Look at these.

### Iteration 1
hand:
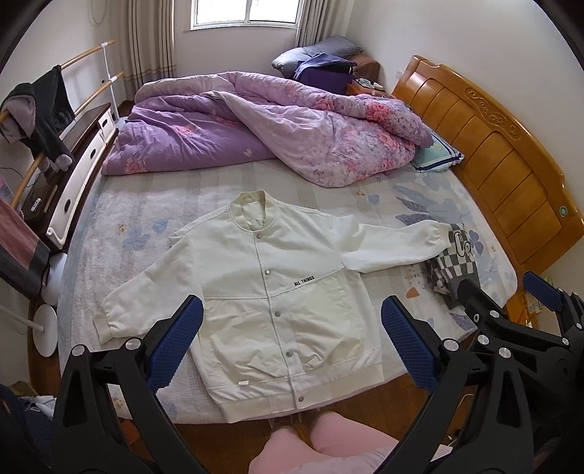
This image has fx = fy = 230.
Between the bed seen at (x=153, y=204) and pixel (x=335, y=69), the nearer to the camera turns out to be the bed seen at (x=153, y=204).

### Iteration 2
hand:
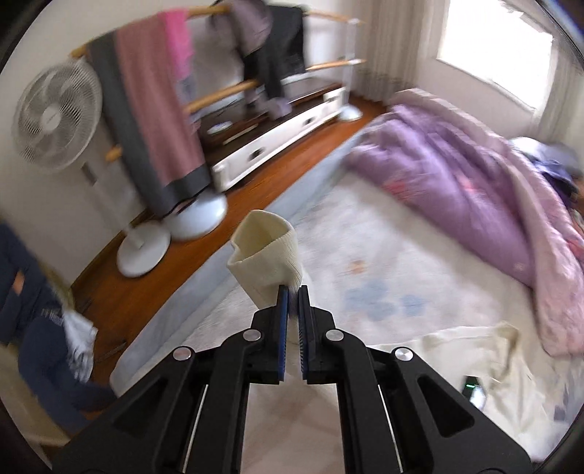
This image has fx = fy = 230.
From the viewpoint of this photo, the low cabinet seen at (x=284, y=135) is 59.7 in away.
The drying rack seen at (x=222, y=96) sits 40.7 in from the camera.
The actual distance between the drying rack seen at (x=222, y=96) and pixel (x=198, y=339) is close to 47.0 in.

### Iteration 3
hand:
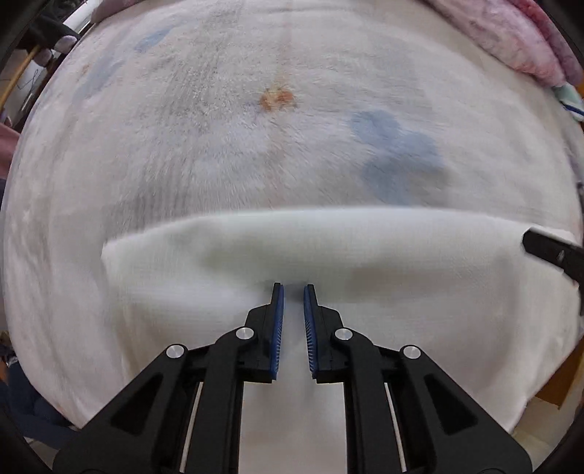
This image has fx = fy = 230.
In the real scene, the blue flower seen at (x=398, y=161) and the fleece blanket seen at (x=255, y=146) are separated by 4.7 in, point to point.

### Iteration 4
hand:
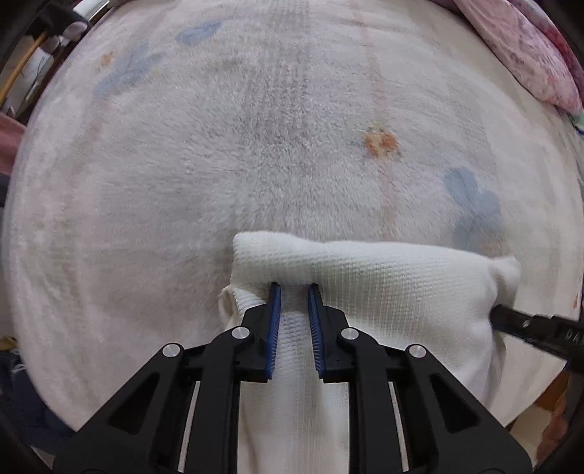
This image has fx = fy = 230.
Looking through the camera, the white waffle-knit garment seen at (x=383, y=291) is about 5.0 in away.
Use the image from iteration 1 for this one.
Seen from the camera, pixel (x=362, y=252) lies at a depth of 29.4 in.
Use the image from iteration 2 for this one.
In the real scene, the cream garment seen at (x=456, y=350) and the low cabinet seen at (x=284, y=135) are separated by 62.4 in, point to point.
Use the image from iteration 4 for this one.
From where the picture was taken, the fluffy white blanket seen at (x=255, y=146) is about 6.9 in away.
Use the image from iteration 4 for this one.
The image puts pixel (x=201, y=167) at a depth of 6.8 in.
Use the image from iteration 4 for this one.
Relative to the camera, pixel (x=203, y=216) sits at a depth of 6.7 in.
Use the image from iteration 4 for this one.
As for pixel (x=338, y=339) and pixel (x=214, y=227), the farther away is pixel (x=214, y=227).
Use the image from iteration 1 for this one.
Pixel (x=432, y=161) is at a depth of 43.4 in.
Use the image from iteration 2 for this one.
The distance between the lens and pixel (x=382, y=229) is 23.6 in.
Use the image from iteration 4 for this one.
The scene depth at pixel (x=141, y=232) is 6.7 in.
